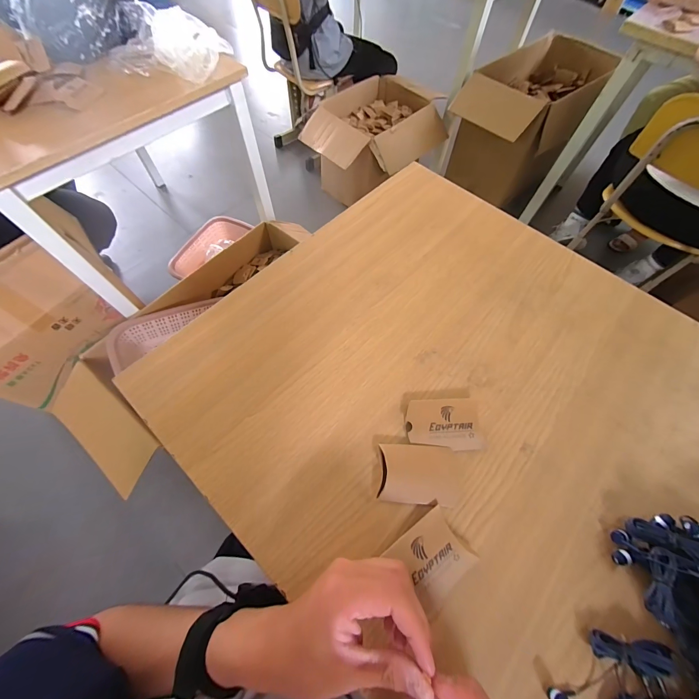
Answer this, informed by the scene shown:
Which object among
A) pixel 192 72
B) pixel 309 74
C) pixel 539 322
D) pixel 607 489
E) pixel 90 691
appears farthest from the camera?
pixel 309 74

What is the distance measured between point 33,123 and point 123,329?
1.534 ft

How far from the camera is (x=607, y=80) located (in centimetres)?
101.5

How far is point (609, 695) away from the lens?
253mm

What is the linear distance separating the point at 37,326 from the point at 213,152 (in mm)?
1540

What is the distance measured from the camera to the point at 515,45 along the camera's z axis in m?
1.400

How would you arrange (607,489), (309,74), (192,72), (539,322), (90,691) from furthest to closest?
(309,74) → (192,72) → (539,322) → (607,489) → (90,691)

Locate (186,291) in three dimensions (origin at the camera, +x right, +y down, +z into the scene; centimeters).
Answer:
(-51.6, -18.3, 96.3)

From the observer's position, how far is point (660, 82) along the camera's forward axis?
121.7 centimetres

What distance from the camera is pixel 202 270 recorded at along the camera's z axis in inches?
38.80

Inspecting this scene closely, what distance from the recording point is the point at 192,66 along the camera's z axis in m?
0.657

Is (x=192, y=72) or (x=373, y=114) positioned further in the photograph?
(x=373, y=114)

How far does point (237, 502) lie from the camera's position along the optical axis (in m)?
0.312

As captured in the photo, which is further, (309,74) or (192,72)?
(309,74)

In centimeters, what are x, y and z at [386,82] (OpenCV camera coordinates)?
(17.7, -127.9, 145.4)

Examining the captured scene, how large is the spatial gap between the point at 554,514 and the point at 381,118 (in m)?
1.663

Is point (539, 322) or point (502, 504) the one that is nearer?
point (502, 504)

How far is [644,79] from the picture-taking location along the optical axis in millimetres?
1233

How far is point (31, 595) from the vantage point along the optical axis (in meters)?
0.855

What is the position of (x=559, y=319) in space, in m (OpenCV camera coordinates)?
(0.293, -0.043, 0.424)

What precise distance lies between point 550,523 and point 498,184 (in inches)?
62.83

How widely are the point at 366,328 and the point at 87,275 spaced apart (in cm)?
76.9

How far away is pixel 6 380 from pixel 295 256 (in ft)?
3.043
